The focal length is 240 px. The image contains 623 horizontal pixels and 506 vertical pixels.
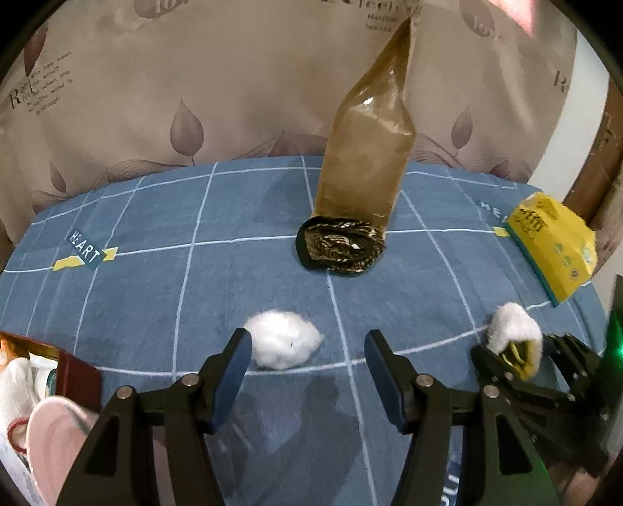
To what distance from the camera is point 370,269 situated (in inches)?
8.17

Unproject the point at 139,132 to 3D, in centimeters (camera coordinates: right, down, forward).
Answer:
(-24.1, -19.6, 23.9)

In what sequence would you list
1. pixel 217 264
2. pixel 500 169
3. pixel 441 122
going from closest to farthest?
pixel 217 264, pixel 441 122, pixel 500 169

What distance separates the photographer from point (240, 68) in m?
0.211

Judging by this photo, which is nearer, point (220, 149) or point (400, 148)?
point (400, 148)

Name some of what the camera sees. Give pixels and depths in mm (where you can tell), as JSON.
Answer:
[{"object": "white cotton ball", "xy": [282, 339], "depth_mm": 127}, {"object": "blue checked cloth", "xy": [156, 296], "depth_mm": 177}, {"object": "dark red box", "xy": [74, 374]}]

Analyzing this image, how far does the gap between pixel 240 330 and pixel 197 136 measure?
0.305m

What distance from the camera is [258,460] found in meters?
0.110

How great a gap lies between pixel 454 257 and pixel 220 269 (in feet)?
0.772

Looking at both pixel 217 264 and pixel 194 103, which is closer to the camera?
pixel 217 264

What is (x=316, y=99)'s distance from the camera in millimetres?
262

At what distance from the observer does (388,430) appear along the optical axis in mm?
126

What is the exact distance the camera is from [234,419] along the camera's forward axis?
0.126m

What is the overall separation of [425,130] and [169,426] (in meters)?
0.443

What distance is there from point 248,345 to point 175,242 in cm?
16.1

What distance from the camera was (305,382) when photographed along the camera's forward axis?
0.146 metres

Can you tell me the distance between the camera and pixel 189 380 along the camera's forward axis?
71 mm

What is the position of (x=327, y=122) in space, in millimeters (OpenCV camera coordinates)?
(28, -207, 292)
